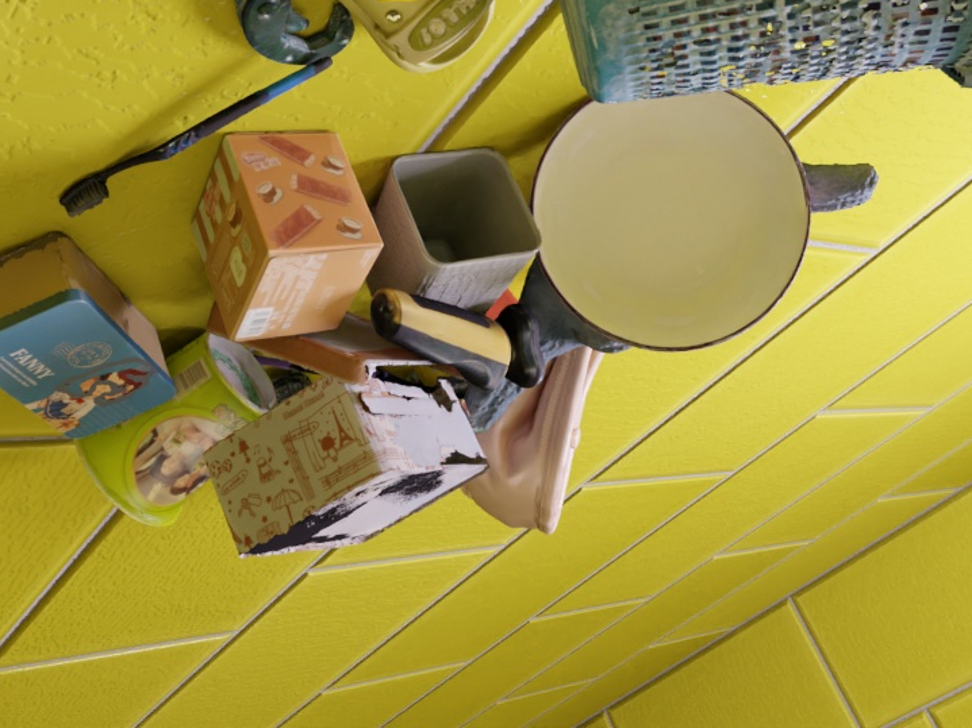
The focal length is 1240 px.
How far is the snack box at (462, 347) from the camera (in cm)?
103.3
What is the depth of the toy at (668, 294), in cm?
94.2
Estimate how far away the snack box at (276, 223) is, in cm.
77.9
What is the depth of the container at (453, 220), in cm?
87.7
